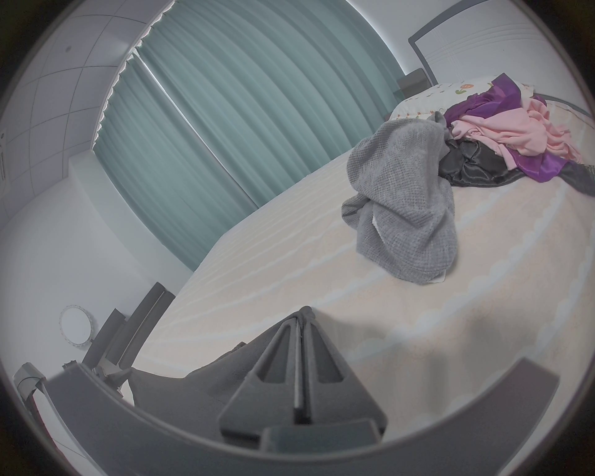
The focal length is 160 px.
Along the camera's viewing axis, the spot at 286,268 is 29.8 cm out.
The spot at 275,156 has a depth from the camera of 122.0 cm.
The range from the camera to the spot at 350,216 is 27.3 cm.
